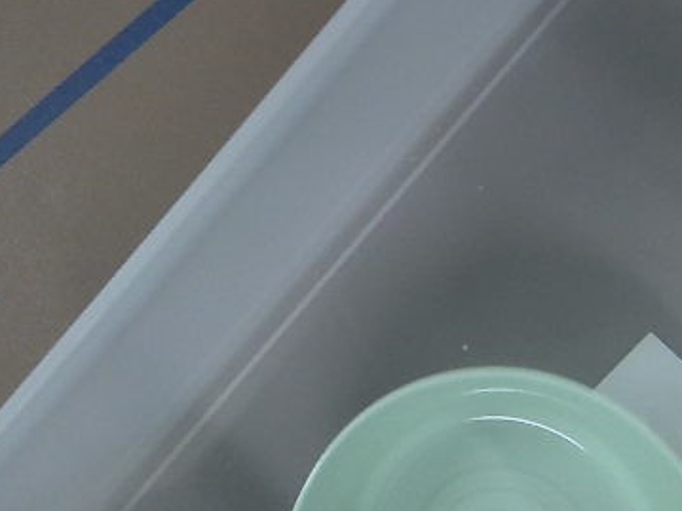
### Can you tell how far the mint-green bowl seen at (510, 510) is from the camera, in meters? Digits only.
0.266

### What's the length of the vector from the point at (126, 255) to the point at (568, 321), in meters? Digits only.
0.154

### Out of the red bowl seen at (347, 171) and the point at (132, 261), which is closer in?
Not visible

